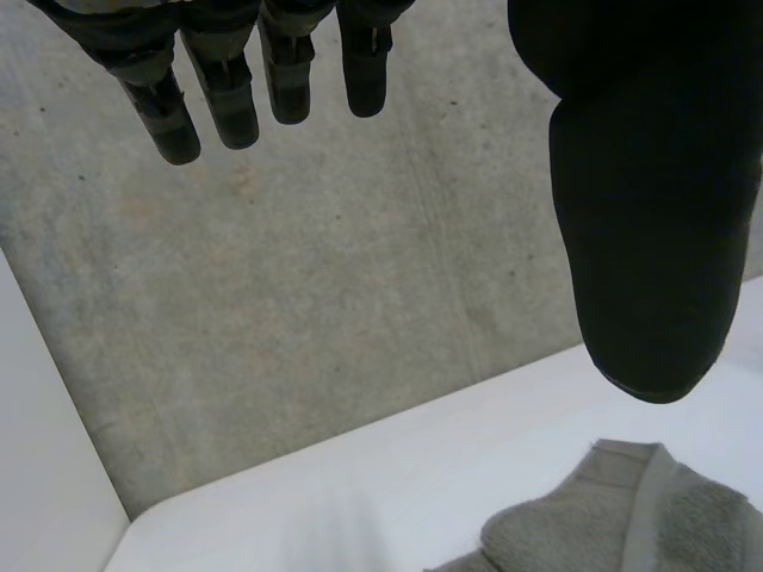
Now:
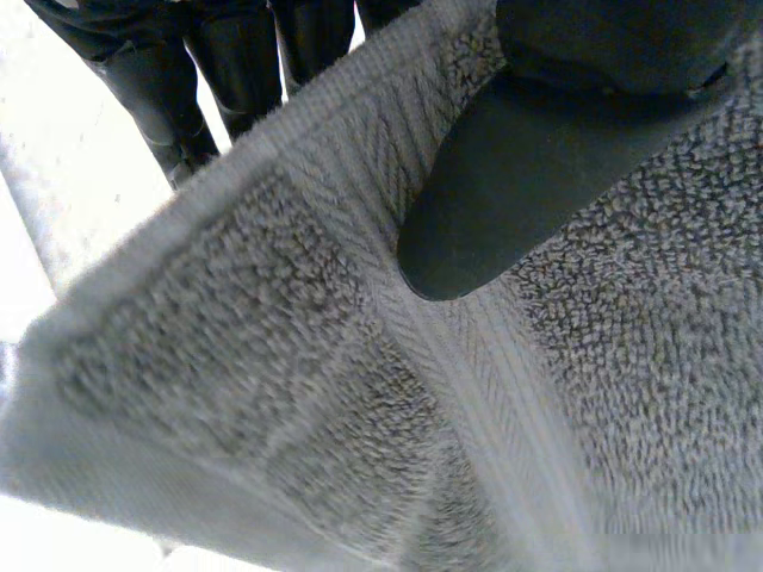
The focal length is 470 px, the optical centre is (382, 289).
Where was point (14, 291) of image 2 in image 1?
out of view
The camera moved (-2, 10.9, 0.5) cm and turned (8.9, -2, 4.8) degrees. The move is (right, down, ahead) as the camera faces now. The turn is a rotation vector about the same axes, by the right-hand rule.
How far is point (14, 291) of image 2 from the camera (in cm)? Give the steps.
In image 1: out of view, so can't triangulate
Estimated depth ≈ 54.3 cm
